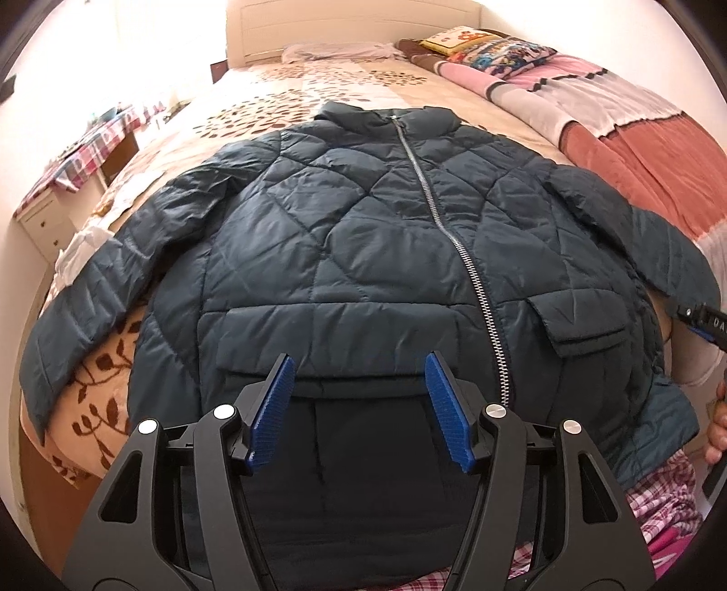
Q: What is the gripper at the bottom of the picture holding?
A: Nothing, its jaws are open
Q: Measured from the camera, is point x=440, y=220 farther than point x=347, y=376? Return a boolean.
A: true
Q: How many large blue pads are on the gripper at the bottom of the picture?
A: Two
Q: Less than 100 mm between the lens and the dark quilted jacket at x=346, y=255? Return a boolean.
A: false
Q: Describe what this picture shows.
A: A dark quilted jacket with a silver zipper is spread out on a bed with patterned bedding, with an open gripper in front of it and part of another gripper and a hand at the right edge.
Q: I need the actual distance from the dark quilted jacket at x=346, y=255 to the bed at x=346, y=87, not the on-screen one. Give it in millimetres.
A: 721 mm
